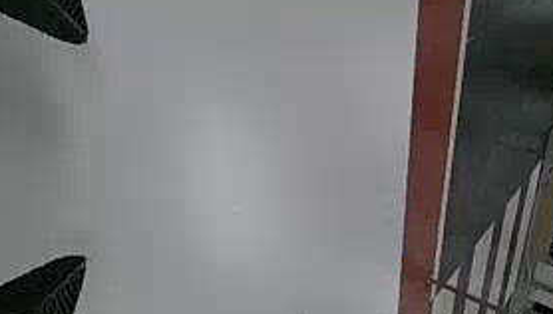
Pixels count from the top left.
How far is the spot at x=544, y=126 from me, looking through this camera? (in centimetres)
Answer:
The spot at x=544, y=126 lies at roughly 522 centimetres from the camera.
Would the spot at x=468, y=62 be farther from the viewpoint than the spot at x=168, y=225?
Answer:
yes
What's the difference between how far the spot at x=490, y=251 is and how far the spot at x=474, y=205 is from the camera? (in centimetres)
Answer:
Compared with the spot at x=474, y=205, the spot at x=490, y=251 is farther from the lens by 79 centimetres.
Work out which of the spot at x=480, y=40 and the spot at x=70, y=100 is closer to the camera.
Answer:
Comparing the spot at x=480, y=40 with the spot at x=70, y=100, the nearer to the camera is the spot at x=70, y=100.
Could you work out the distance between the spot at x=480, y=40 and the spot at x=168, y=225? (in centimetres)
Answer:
In the real scene, the spot at x=480, y=40 and the spot at x=168, y=225 are separated by 320 centimetres, point to point.
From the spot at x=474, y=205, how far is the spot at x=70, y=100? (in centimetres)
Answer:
As the crow flies, the spot at x=474, y=205 to the spot at x=70, y=100 is 404 centimetres.
